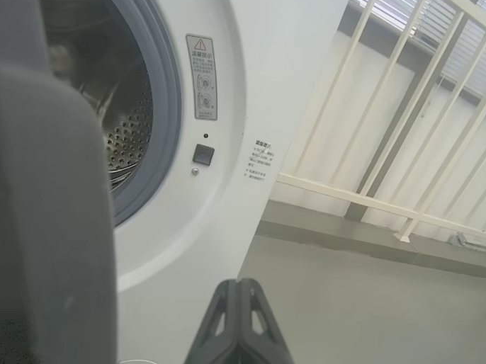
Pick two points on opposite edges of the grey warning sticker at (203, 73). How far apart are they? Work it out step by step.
Actual size ≈ 8.0 cm
Opposite edges: (199, 36), (208, 119)
Size in pixels = √((208 − 199)² + (119 − 36)²) = 83 px
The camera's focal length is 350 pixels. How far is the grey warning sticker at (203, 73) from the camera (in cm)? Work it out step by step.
Depth = focal length × actual size / size in pixels = 350 × 8.0 / 83 = 33.7 cm
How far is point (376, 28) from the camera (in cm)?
120.3
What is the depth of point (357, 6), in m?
1.113
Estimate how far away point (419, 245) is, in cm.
159.4
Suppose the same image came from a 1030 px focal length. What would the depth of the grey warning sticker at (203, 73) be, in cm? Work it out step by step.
Depth = focal length × actual size / size in pixels = 1030 × 8.0 / 83 = 99.3 cm
